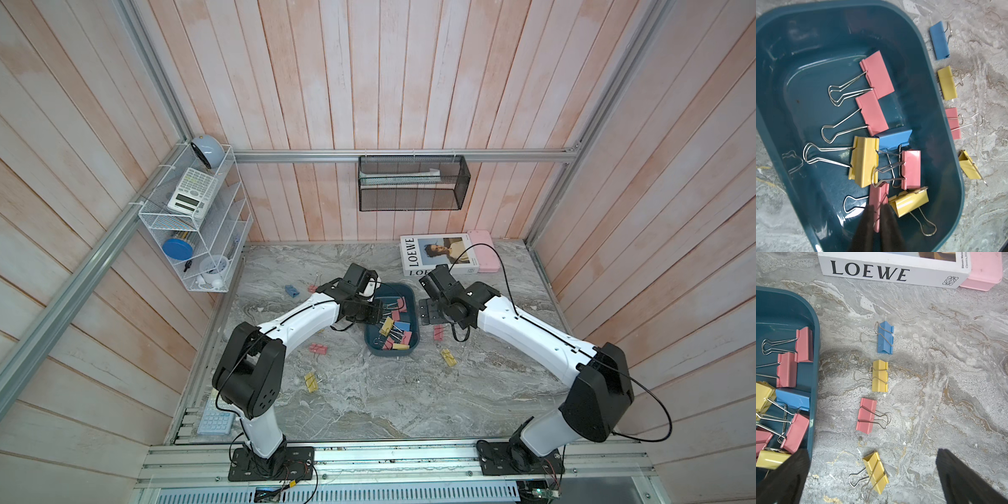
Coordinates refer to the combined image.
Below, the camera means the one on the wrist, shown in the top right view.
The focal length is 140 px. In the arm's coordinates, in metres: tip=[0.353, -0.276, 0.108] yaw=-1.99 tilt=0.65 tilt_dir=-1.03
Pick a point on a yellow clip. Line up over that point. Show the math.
Yellow clip: at (910, 202)
Spot straight below the gripper: (850, 178)
Offset right in the image ~ 0.077 m
Offset up in the image ~ -0.036 m
Image right, in the arm's axes = (cos(yaw), sin(yaw)) = (cos(-1.99), sin(-1.99)) = (-0.407, -0.913)
Image up, in the arm's axes = (-sin(yaw), cos(yaw)) = (0.913, -0.407)
Move = offset right * image right + offset up * image up = 0.077 * (-0.407, -0.913) + (-0.036) * (0.913, -0.407) = (-0.064, -0.056) m
Target = tip + move = (0.353, -0.276) + (-0.064, -0.056) = (0.289, -0.332) m
Distance to move = sqrt((-0.064)**2 + (-0.056)**2) = 0.085 m
Already lined up (within 0.02 m)? 0.085 >= 0.02, so no
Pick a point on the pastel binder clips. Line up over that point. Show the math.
Pastel binder clips: at (864, 161)
Spot straight below the gripper: (850, 178)
Offset right in the image ~ 0.009 m
Offset up in the image ~ 0.021 m
Image right, in the arm's axes = (cos(yaw), sin(yaw)) = (cos(-1.99), sin(-1.99)) = (-0.407, -0.913)
Image up, in the arm's axes = (-sin(yaw), cos(yaw)) = (0.913, -0.407)
Move = offset right * image right + offset up * image up = 0.009 * (-0.407, -0.913) + 0.021 * (0.913, -0.407) = (0.016, -0.017) m
Target = tip + move = (0.353, -0.276) + (0.016, -0.017) = (0.369, -0.293) m
Distance to move = sqrt(0.016**2 + (-0.017)**2) = 0.023 m
Already lined up (within 0.02 m)? 0.023 >= 0.02, so no
